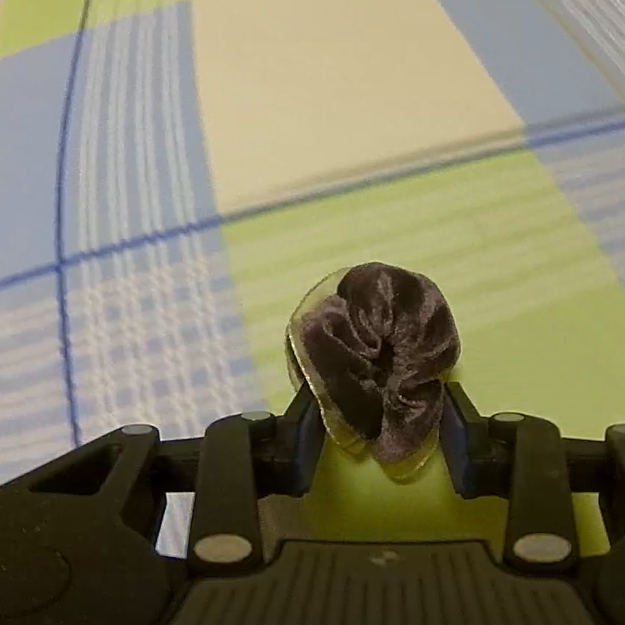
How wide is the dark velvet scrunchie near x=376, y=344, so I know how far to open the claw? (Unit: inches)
1.7 inches
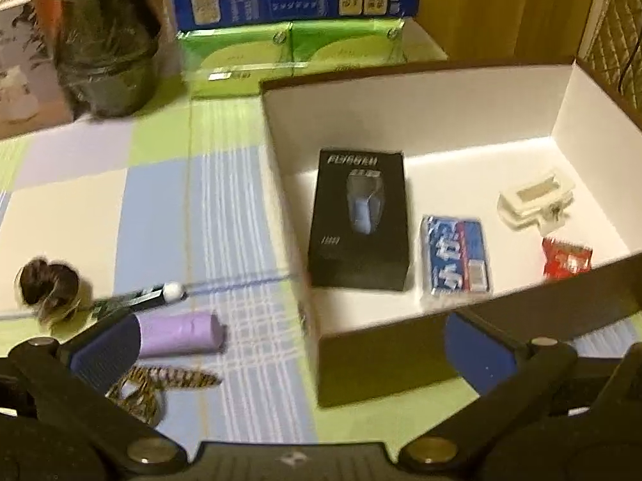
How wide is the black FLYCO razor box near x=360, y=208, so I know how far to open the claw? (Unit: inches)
3.1 inches
